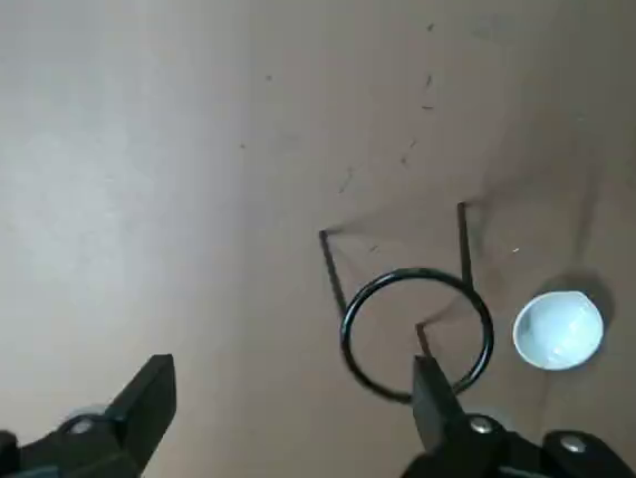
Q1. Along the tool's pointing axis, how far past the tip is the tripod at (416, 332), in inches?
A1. Approximately 7.9 in

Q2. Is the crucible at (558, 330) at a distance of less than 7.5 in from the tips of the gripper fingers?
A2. No

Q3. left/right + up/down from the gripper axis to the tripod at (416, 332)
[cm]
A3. Right 8.9 cm and down 7.1 cm

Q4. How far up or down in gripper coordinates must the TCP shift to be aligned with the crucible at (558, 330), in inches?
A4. Down 2.4 in

